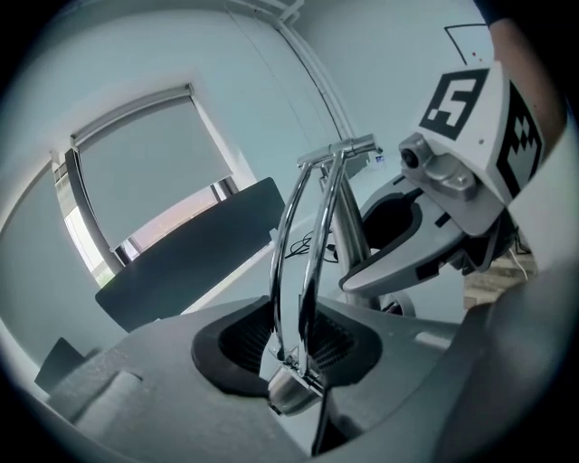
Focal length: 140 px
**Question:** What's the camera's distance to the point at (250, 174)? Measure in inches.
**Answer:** 23

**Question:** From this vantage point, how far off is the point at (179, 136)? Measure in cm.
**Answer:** 49

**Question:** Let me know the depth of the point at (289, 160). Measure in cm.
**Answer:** 72

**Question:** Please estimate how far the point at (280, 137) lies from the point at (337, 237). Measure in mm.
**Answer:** 793

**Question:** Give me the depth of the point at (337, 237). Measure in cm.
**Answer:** 11

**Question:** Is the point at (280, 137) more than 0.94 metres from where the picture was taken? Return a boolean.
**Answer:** false

